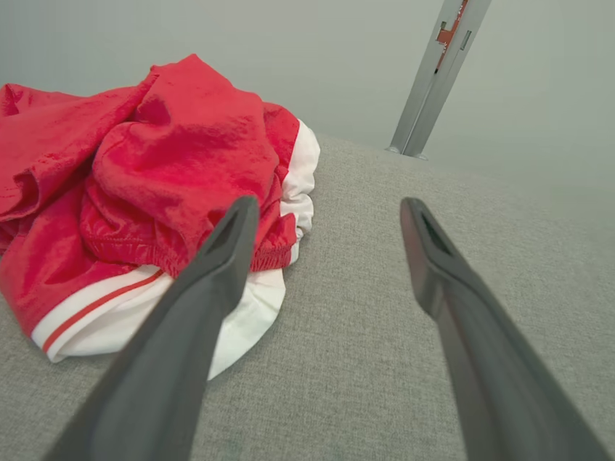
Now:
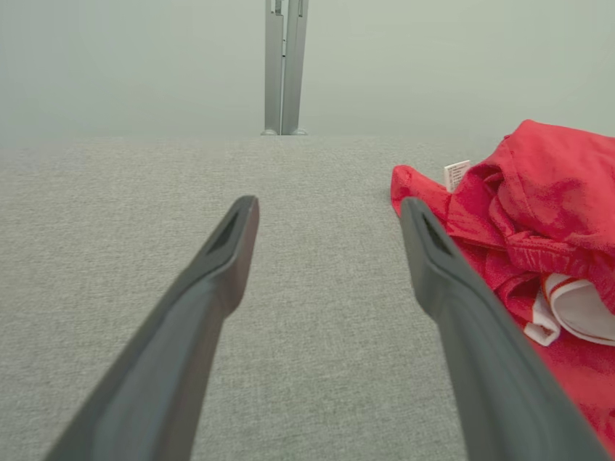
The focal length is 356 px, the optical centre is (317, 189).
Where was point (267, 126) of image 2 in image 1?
[393, 143]
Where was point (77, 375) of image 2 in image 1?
[284, 335]
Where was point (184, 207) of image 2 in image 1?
[357, 209]
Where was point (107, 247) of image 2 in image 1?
hidden
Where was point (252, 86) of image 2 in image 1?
[392, 103]
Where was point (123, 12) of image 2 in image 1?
[302, 12]
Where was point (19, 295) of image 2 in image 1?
hidden
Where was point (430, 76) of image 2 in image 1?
[573, 137]
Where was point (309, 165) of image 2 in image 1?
[463, 200]
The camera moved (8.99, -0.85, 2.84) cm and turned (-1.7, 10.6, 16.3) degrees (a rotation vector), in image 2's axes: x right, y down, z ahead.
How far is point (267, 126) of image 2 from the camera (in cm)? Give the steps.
In image 1: (393, 143)
Lens distortion: small
Without the rotation = (393, 143) rotated by (1.7, -10.6, -16.3) degrees = (310, 123)
Parallax in x = 310 - 267 = 43 px
Pixels from centre = 310 - 317 = -7 px
Depth = (focal length · move right - pixels from centre · move ahead) / parallax = (356 · 8.99 - (-7) · 2.84) / 43 = (3200.44 - (-19.88)) / 43 = 3220.32 / 43 = 74.9 cm
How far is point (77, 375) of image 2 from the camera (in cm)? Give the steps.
In image 1: (284, 335)
Lens distortion: too large to triangulate
Depth by eye ≈ 17.7 cm
